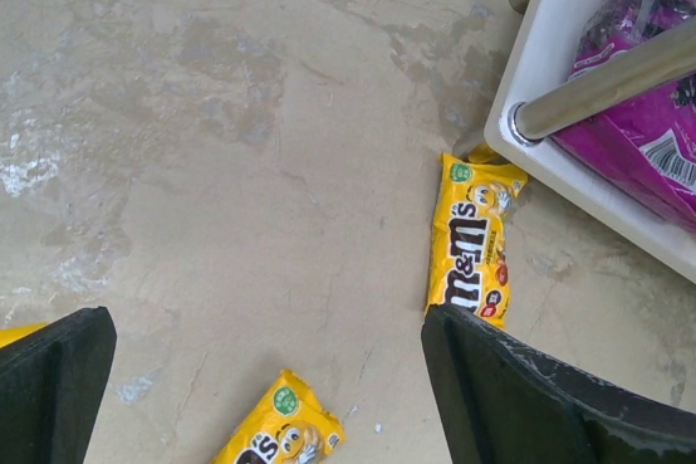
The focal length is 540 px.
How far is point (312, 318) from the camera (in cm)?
34.7
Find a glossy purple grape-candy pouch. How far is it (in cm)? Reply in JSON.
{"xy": [691, 145], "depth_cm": 33.4}
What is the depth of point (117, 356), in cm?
30.4
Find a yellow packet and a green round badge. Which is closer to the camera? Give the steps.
Yellow packet: pixel (480, 186), depth ≈ 37.2 cm
Green round badge: pixel (284, 400), depth ≈ 30.7 cm
Compare the depths: 30.7 < 37.2
Answer: green round badge
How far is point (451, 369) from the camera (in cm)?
13.0
